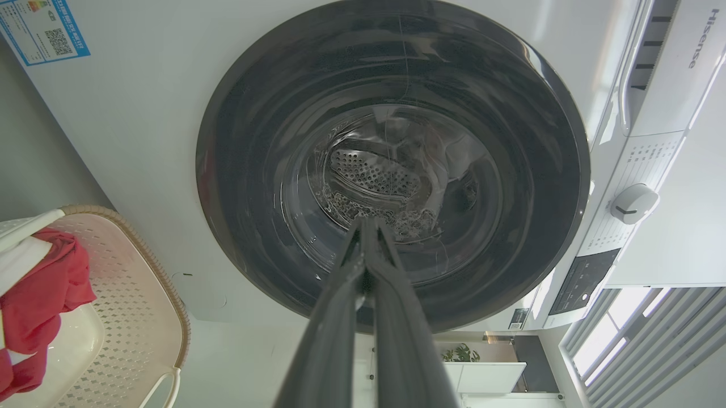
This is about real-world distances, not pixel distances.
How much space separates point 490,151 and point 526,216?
0.10 m

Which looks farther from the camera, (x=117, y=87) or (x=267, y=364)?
(x=267, y=364)

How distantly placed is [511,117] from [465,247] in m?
0.20

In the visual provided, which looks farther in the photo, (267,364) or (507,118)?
(267,364)

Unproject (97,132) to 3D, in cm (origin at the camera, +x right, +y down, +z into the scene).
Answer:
(-35.7, -11.3, 35.4)

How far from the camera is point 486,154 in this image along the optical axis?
32.1 centimetres

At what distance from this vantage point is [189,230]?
444 mm

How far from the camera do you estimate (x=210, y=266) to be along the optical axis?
49.5 centimetres

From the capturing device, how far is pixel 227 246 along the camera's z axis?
0.41 m

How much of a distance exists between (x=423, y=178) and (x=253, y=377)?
3.060 feet

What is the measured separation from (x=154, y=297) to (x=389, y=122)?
43.1 centimetres

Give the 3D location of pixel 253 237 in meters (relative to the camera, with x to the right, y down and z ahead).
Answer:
(-0.162, 0.030, 0.405)

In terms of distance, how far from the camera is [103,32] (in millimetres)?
279

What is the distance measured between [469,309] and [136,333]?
541mm

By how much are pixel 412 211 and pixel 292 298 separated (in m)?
0.25

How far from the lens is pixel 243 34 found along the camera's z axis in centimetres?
26.9

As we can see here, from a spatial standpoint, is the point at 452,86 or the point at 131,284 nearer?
the point at 452,86

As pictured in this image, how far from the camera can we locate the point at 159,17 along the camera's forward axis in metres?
0.27

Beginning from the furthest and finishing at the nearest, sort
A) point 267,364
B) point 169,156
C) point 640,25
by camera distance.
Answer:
point 267,364, point 169,156, point 640,25

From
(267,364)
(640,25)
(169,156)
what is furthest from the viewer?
(267,364)

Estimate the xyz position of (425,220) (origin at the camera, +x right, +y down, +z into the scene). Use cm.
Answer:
(9.5, 0.6, 43.0)

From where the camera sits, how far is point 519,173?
12.47 inches

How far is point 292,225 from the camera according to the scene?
0.42m
